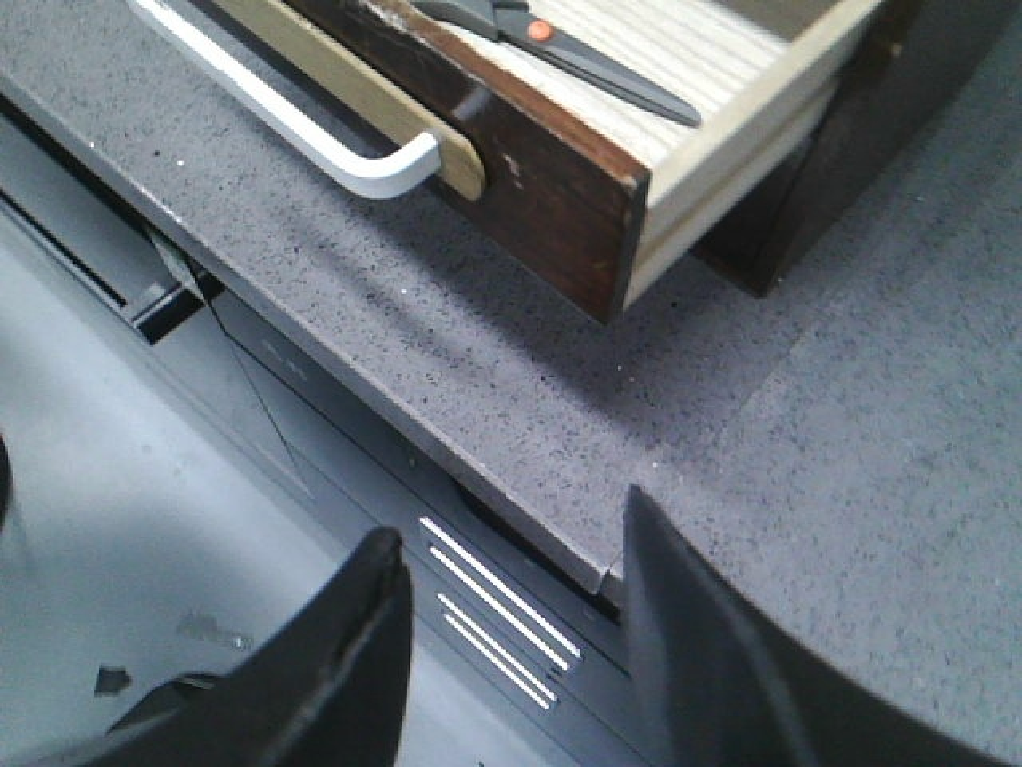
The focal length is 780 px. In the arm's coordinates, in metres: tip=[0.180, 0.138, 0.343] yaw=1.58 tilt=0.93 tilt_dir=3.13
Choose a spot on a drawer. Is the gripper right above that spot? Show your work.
Drawer: at (594, 187)
Going straight down, the gripper lands at: (512, 765)
Gap right in the image ≈ 0.024 m
Gap up in the image ≈ 0.129 m
Image right, in the arm's axes = (cos(yaw), sin(yaw)) = (cos(1.58), sin(1.58)) = (-0.009, 1.000)
Image up, in the arm's axes = (-sin(yaw), cos(yaw)) = (-1.000, -0.009)
Move = gap right * image right + gap up * image up = 0.024 * (-0.009, 1.000) + 0.129 * (-1.000, -0.009) = (-0.129, 0.023) m
Target = tip + move = (0.180, 0.138) + (-0.129, 0.023) = (0.051, 0.161) m
Distance to move = sqrt((-0.129)^2 + 0.023^2) = 0.131 m
Lined up (within 0.02 m)? 0.131 >= 0.02, so no
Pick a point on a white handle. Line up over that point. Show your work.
White handle: at (385, 176)
Going straight down, the gripper lands at: (512, 765)
Gap right in the image ≈ -0.042 m
Gap up in the image ≈ 0.159 m
Image right, in the arm's axes = (cos(yaw), sin(yaw)) = (cos(1.58), sin(1.58)) = (-0.009, 1.000)
Image up, in the arm's axes = (-sin(yaw), cos(yaw)) = (-1.000, -0.009)
Move = gap right * image right + gap up * image up = -0.042 * (-0.009, 1.000) + 0.159 * (-1.000, -0.009) = (-0.159, -0.043) m
Target = tip + move = (0.180, 0.138) + (-0.159, -0.043) = (0.021, 0.095) m
Distance to move = sqrt((-0.159)^2 + (-0.043)^2) = 0.165 m
Lined up before moving (within 0.02 m)? 0.165 >= 0.02, so no
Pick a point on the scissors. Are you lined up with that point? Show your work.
Scissors: at (612, 80)
Going straight down, the gripper lands at: (512, 765)
Gap right in the image ≈ 0.043 m
Gap up in the image ≈ 0.239 m
Image right, in the arm's axes = (cos(yaw), sin(yaw)) = (cos(1.58), sin(1.58)) = (-0.009, 1.000)
Image up, in the arm's axes = (-sin(yaw), cos(yaw)) = (-1.000, -0.009)
Move = gap right * image right + gap up * image up = 0.043 * (-0.009, 1.000) + 0.239 * (-1.000, -0.009) = (-0.239, 0.041) m
Target = tip + move = (0.180, 0.138) + (-0.239, 0.041) = (-0.059, 0.179) m
Distance to move = sqrt((-0.239)^2 + 0.041^2) = 0.242 m
Lined up (within 0.02 m)? 0.242 >= 0.02, so no
